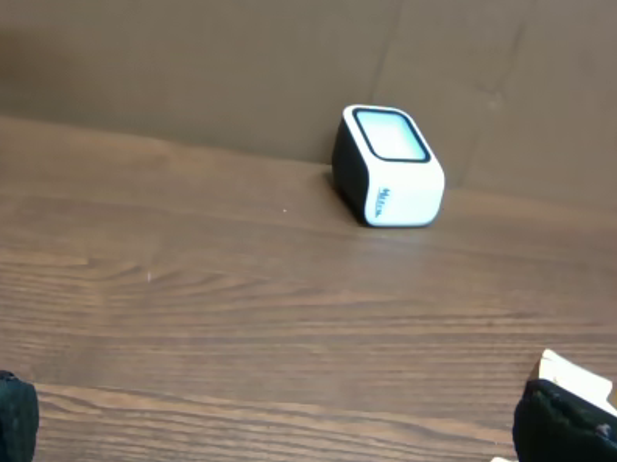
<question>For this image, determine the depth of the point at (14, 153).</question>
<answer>I'd say 48.4 cm.</answer>
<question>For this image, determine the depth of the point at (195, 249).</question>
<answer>I'd say 41.4 cm.</answer>
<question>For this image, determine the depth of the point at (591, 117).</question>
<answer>I'd say 64.3 cm.</answer>
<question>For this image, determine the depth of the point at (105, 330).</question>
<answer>I'd say 31.8 cm.</answer>
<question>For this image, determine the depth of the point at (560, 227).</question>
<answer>I'd say 60.5 cm.</answer>
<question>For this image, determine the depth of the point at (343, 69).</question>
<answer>I'd say 58.7 cm.</answer>
